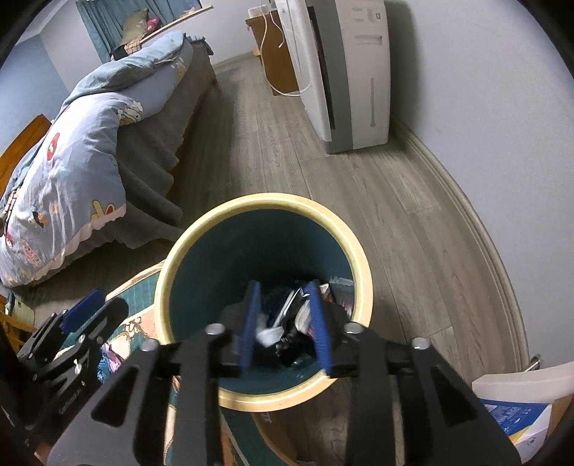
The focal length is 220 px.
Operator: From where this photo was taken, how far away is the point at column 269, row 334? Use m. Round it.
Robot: Roughly 0.35 meters.
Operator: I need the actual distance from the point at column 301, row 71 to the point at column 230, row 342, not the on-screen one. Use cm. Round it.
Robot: Just about 79 centimeters.
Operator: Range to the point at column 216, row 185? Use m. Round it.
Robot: 0.75 meters.
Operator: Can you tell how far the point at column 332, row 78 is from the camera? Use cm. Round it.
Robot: It's about 47 centimeters away.
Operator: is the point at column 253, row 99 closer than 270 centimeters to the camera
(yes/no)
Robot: yes
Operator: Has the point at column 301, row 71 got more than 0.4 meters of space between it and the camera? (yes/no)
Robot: yes
